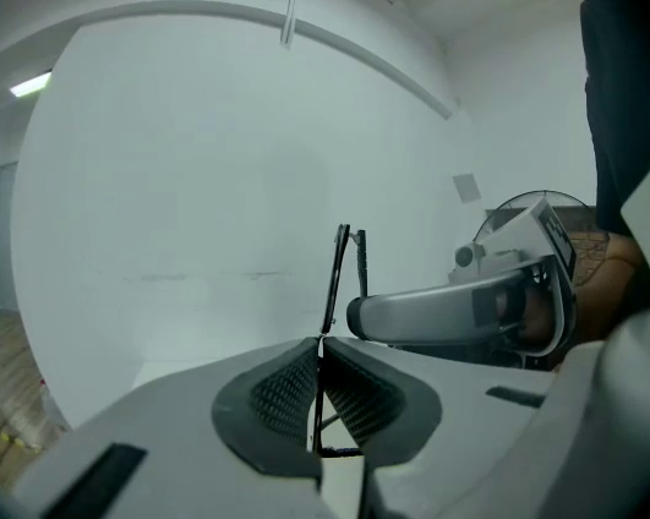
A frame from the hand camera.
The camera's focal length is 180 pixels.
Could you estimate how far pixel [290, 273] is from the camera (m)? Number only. 0.623
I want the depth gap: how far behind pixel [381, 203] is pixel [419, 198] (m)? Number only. 0.130
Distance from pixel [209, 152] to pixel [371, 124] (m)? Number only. 0.695
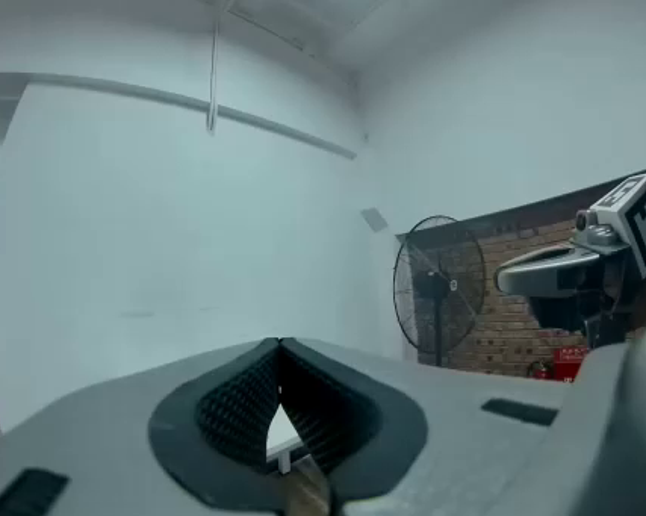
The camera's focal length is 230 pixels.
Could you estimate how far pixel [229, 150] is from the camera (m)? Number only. 1.102
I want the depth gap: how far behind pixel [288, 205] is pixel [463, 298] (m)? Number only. 0.224
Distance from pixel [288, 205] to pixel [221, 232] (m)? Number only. 0.467
